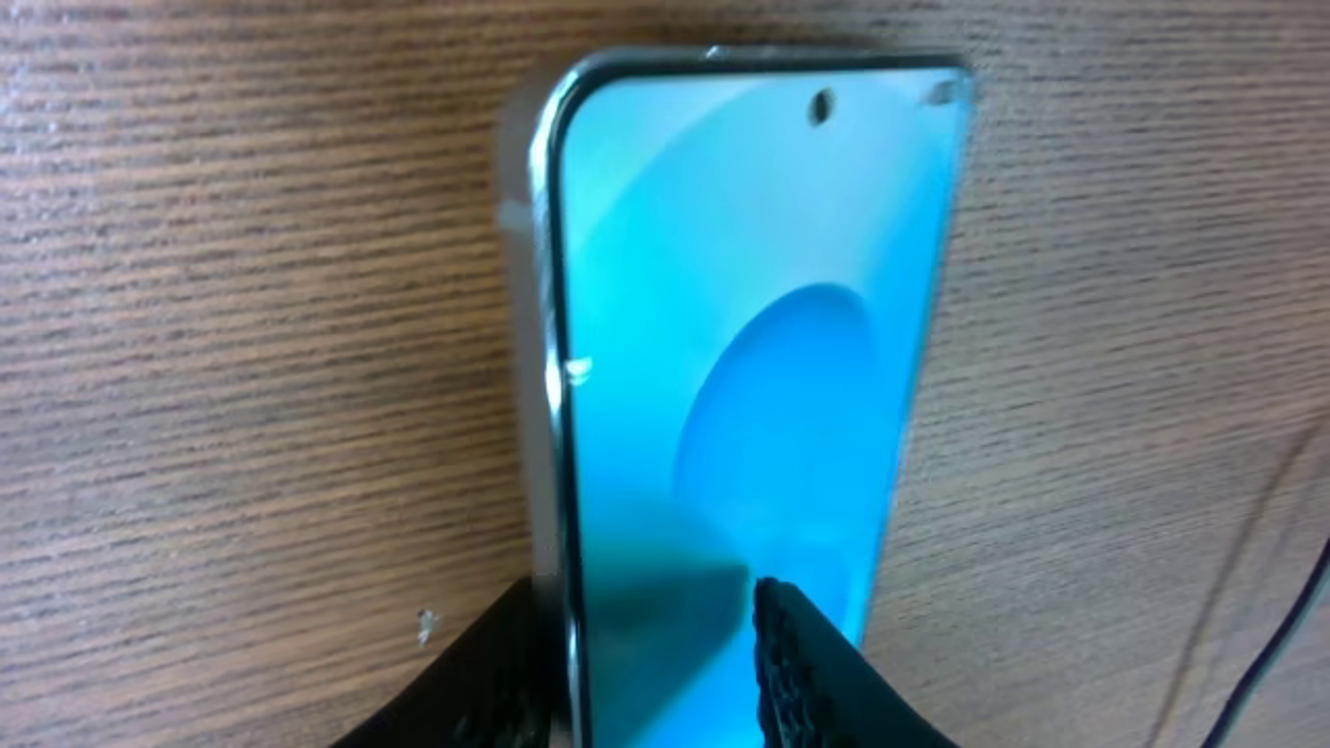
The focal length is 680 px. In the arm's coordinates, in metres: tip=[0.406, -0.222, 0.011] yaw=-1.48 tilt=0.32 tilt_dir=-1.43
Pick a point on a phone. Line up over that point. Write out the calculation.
Phone: at (728, 177)
Where the gripper would land: (659, 614)
Error right in the picture ≈ 0.008 m
Error up in the picture ≈ 0.059 m
Picture right, in the arm's axes = (cos(yaw), sin(yaw)) = (cos(-1.48), sin(-1.48)) = (0.091, -0.996)
Picture up, in the arm's axes = (-sin(yaw), cos(yaw)) = (0.996, 0.091)
Move = error right · picture right + error up · picture up = 0.008 · (0.091, -0.996) + 0.059 · (0.996, 0.091) = (0.059, -0.003) m
Goal = tip + move = (0.406, -0.222) + (0.059, -0.003) = (0.465, -0.225) m
Distance to move = √(0.059² + (-0.003)²) = 0.059 m
Lined up before the move (within 0.02 m)? 0.059 ≥ 0.02, so no
